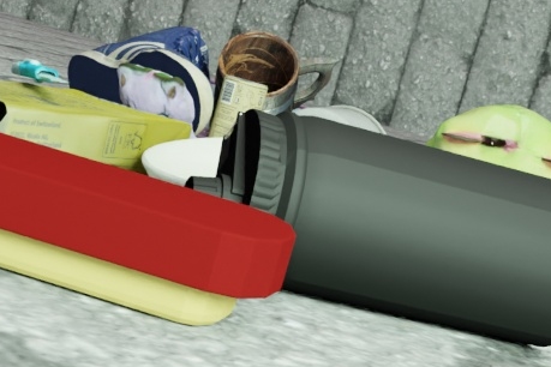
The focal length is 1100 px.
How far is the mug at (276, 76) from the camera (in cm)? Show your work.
Opposite edges: (216, 78), (330, 78)
Real size ~ 10.9 cm
Apparent size = 330 - 216 = 114 px
Distance = focal length * real size / apparent size = 1100 * 10.9 / 114 = 105.2 cm
